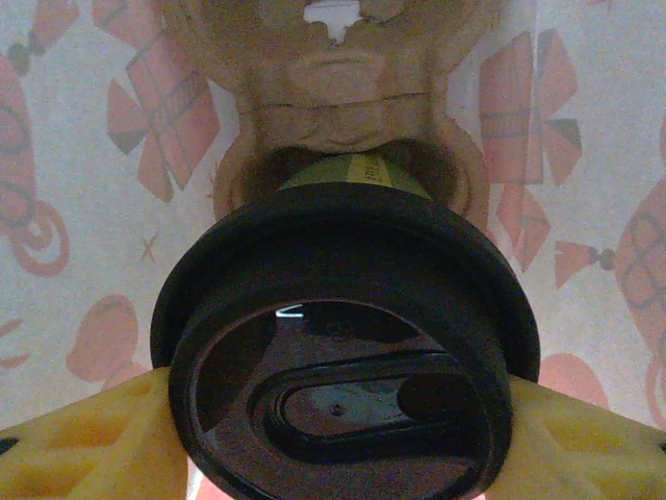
Query: Order the takeout coffee near column 343, row 314 and the carrier near column 333, row 73 by distance to the camera: which is closest?
[A] the carrier
[B] the takeout coffee
Result: [B]
Query: The point at column 339, row 79 is how far from the camera?
[A] 14.5 centimeters
[B] 54.1 centimeters
[C] 22.5 centimeters
[D] 34.9 centimeters
Result: [A]
Query: What's the depth to the point at column 465, row 354?
[A] 4.4 centimeters
[B] 16.7 centimeters
[C] 10.7 centimeters
[D] 6.8 centimeters
Result: [D]
Query: Tell me if the point at column 444, row 271 is beyond 3.3 centimeters from the camera.
[A] Yes
[B] No
Result: [A]
Query: Range to the point at column 348, row 200?
[A] 7.6 centimeters
[B] 15.5 centimeters
Result: [A]
Query: Is the point at column 373, row 180 farther from the camera than the point at column 184, row 257?
[A] No
[B] Yes
Result: [B]
